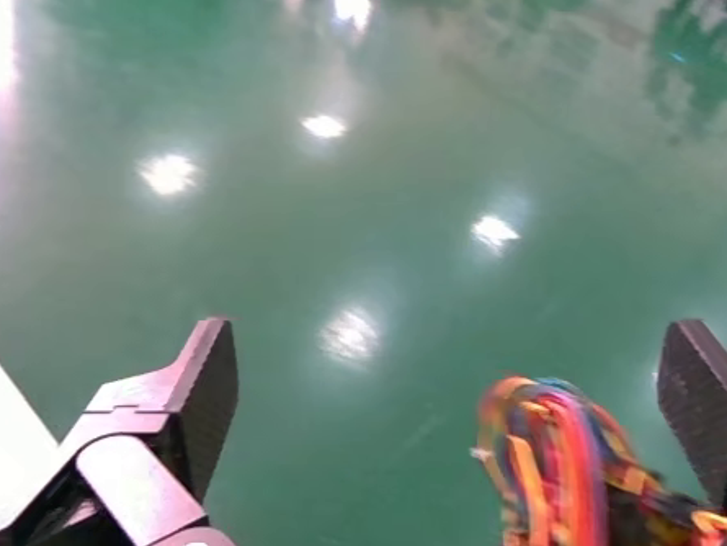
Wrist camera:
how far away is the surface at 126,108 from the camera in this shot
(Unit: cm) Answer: 231.3 cm
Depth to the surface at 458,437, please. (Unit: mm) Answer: 1627 mm
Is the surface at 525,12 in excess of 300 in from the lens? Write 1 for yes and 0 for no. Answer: 0
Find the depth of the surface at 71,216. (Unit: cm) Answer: 186.2 cm
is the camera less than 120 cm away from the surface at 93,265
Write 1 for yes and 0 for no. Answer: 0
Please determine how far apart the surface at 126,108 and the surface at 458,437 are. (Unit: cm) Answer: 148.6 cm
